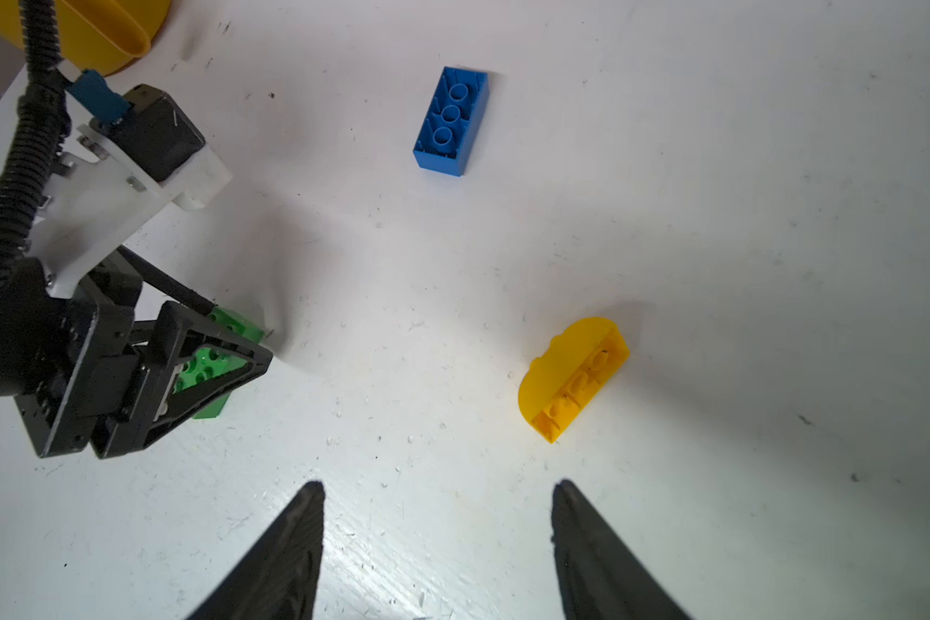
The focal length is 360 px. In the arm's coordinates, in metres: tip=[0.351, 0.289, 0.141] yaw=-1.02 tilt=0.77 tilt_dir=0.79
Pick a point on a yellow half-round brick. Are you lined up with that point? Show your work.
Yellow half-round brick: at (568, 376)
Going straight down, the gripper lands at: (489, 449)
Error right in the image ~ 0.044 m
Error up in the image ~ 0.036 m
Image right, in the arm's axes = (cos(yaw), sin(yaw)) = (cos(-1.02), sin(-1.02)) = (0.523, -0.852)
Image up, in the arm's axes = (-sin(yaw), cos(yaw)) = (0.852, 0.523)
Move = error right * image right + error up * image up = 0.044 * (0.523, -0.852) + 0.036 * (0.852, 0.523) = (0.054, -0.019) m
New position = tip + move = (0.351, 0.289) + (0.054, -0.019) = (0.405, 0.270) m
Length of the move = sqrt(0.054**2 + (-0.019)**2) = 0.057 m
Lined up (within 0.02 m)? 0.057 >= 0.02, so no
